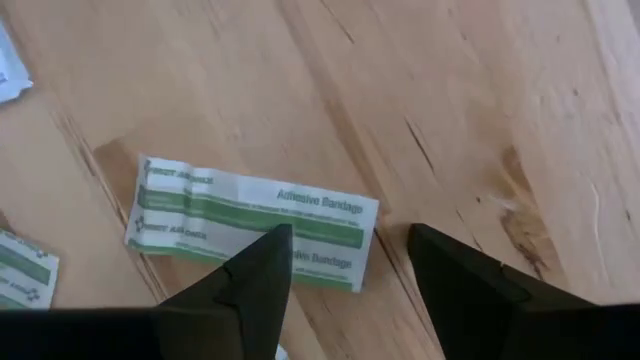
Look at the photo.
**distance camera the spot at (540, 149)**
About 9.4 centimetres from the camera.

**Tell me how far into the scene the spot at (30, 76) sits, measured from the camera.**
Roughly 10.2 centimetres.

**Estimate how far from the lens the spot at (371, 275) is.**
It's roughly 10.4 centimetres from the lens.

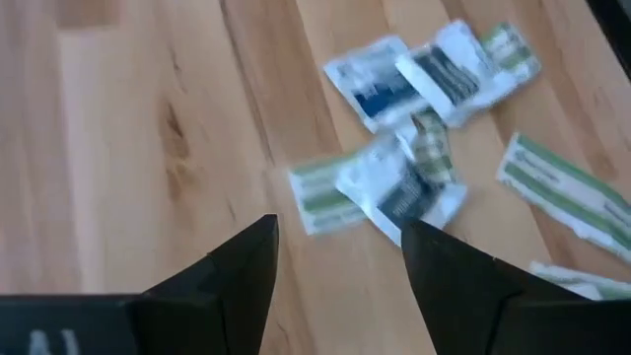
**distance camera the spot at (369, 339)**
About 14.2 centimetres from the camera.

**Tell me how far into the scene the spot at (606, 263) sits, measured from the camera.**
Roughly 15.7 centimetres.

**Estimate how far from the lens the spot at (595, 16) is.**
It's roughly 19.8 centimetres from the lens.

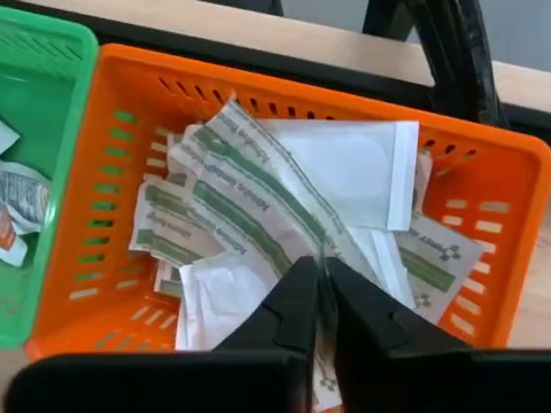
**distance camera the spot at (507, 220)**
About 11.4 centimetres from the camera.

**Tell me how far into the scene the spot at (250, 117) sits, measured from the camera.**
Roughly 12.3 centimetres.

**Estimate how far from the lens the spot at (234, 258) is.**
It's roughly 13.6 centimetres from the lens.

